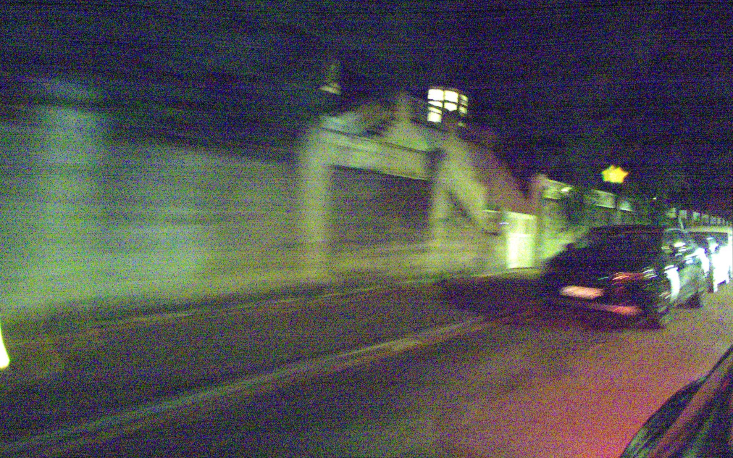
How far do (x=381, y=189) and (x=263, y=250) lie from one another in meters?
2.88

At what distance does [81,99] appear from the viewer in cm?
434

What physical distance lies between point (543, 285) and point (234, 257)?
17.6 ft

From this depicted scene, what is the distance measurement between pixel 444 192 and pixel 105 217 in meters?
6.97

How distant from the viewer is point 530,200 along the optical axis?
1290 cm

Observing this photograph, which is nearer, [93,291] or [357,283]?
[93,291]

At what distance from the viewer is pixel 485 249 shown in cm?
1048

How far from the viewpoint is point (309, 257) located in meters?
6.78

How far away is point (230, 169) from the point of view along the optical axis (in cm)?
586

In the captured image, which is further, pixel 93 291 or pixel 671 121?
pixel 671 121

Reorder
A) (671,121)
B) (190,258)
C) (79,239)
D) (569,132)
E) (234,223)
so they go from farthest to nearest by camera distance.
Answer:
(671,121) > (569,132) > (234,223) > (190,258) > (79,239)

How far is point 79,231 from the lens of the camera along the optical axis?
15.2ft

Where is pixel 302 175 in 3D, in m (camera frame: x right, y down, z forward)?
(-1.05, -0.84, 6.71)

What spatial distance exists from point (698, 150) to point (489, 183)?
3070cm

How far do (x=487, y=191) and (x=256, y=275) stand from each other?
33.6ft

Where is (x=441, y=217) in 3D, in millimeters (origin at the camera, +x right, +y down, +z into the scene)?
(1964, -170, 9274)

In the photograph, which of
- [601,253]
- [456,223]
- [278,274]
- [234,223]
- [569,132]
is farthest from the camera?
[569,132]

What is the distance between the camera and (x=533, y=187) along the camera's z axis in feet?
42.1

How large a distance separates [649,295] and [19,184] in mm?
8314

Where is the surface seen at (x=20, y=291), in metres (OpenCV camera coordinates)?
(-3.83, 0.72, 4.25)

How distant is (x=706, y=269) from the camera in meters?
7.77

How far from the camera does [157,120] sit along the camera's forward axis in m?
4.80

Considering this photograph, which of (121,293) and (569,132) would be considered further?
(569,132)
